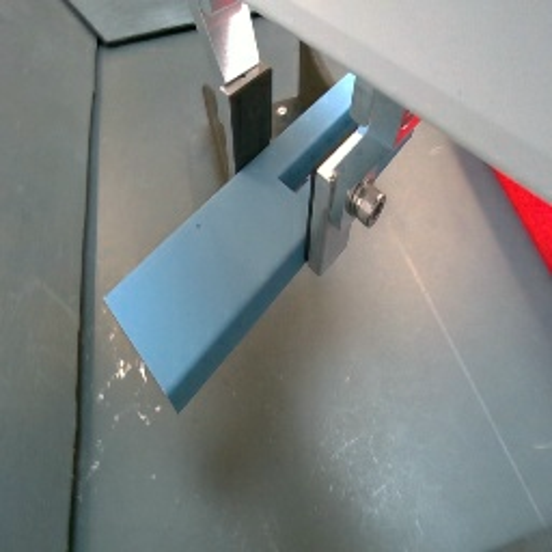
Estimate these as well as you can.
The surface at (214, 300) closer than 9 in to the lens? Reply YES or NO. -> YES
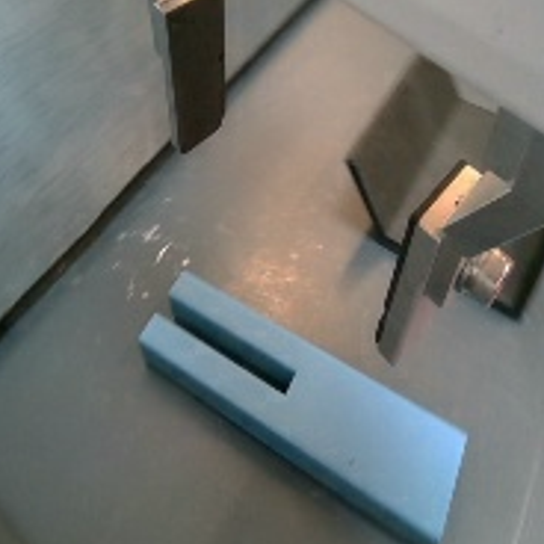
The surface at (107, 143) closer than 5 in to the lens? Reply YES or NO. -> NO
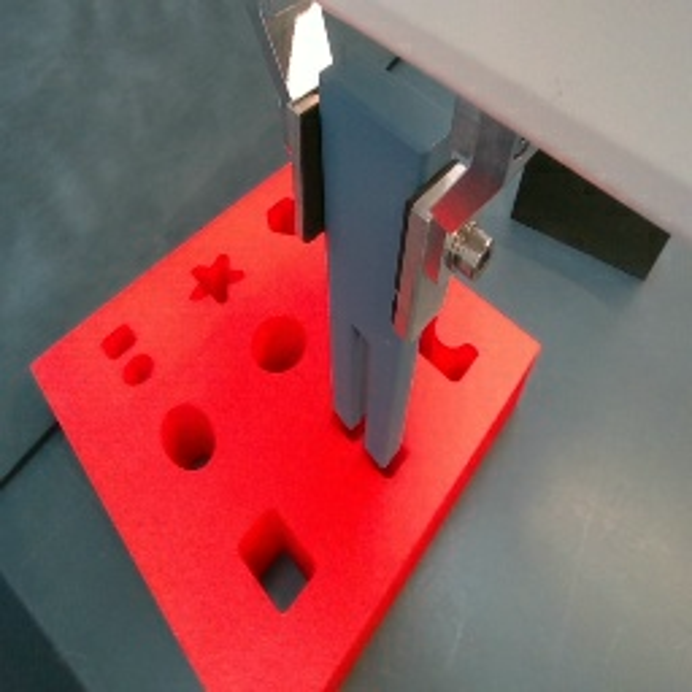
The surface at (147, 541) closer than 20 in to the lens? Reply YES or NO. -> YES
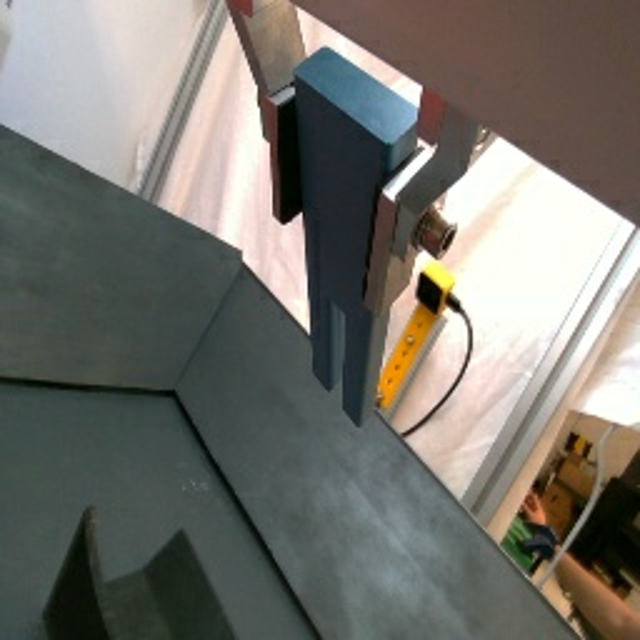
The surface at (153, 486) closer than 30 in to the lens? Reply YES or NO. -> YES
